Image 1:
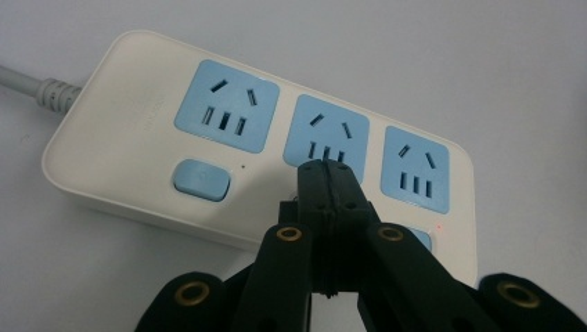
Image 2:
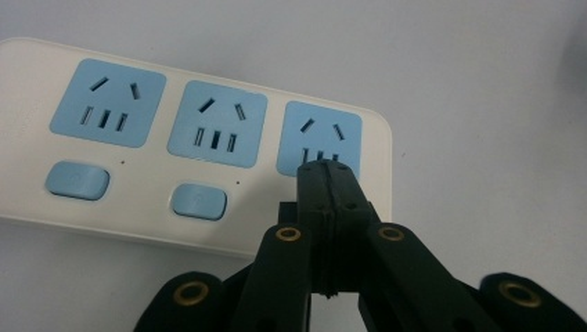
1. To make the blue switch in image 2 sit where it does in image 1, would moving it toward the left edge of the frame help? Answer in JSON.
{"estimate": "no"}
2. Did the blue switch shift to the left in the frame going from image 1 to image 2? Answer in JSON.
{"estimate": "yes"}
